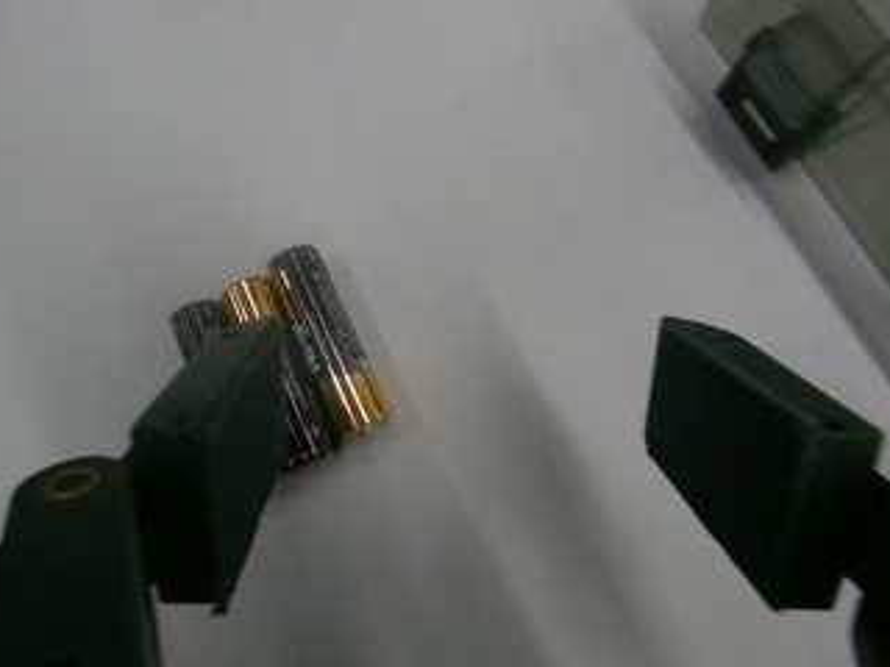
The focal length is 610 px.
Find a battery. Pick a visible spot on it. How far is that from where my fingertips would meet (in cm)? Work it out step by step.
Where the fingertips would meet: at (458, 368), depth ≈ 11.2 cm
Battery: at (351, 396), depth ≈ 14.2 cm
Forward = object depth - fingertip depth = 14.2 - 11.2 = 3.0 cm
Right of the fingertips ≈ -2.3 cm
Down from the fingertips ≈ 0.8 cm
Distance = sqrt(forward^2 + right^2 + down^2) = sqrt(3.0^2 + (-2.3)^2 + 0.8^2) = 3.9 cm
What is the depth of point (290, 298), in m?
0.15
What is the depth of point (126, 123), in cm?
17.9
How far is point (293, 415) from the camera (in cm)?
14.1
